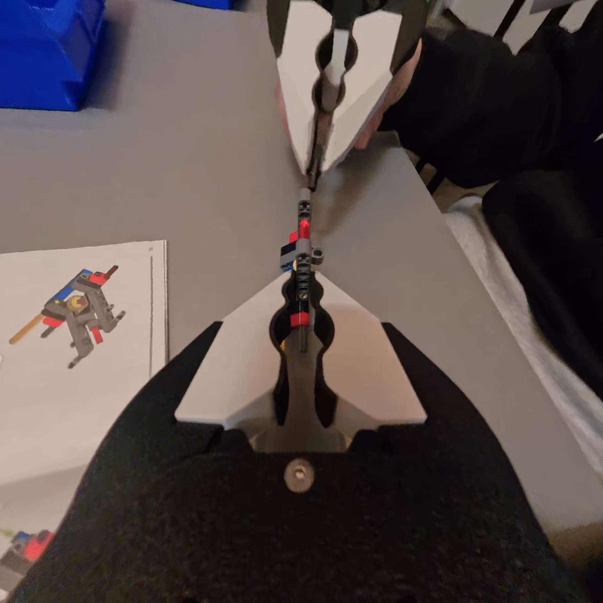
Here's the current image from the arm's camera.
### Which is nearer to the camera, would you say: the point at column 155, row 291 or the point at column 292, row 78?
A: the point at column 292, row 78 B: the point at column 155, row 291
A

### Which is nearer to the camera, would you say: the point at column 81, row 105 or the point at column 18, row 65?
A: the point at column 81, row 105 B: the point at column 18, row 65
B

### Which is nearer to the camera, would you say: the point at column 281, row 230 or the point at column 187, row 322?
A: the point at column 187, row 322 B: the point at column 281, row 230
A

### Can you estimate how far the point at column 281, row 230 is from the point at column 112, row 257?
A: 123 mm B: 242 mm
A

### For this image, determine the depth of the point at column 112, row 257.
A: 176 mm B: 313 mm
A

